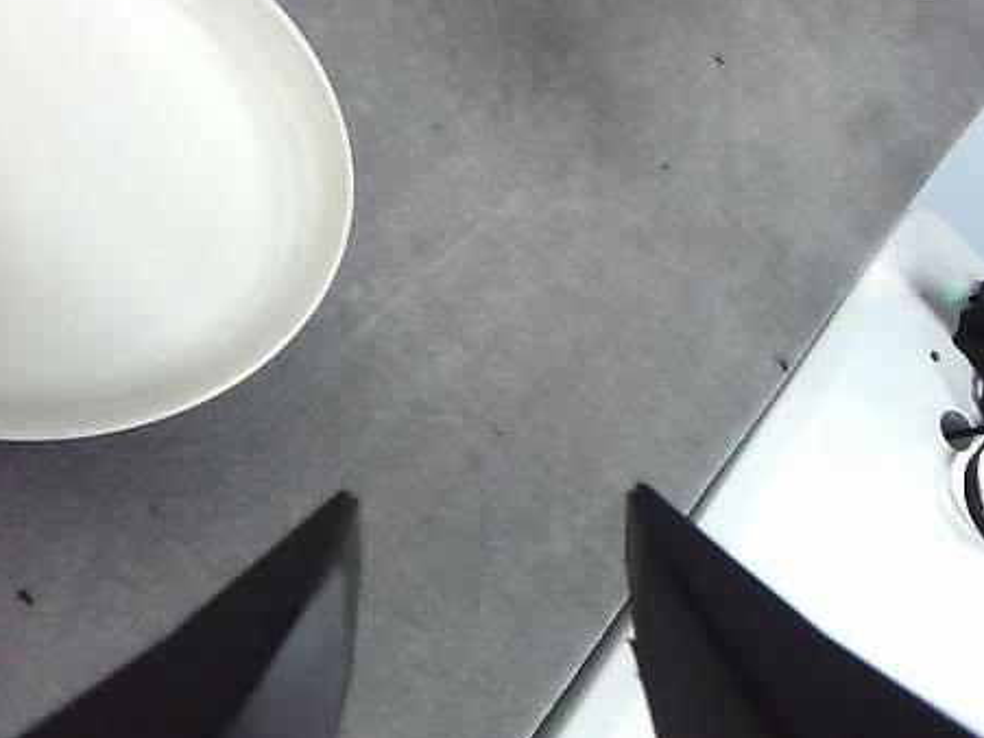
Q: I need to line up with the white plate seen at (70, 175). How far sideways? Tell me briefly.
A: 143 millimeters left or so.
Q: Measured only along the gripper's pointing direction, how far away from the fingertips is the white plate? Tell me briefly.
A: The white plate: 219 millimeters.
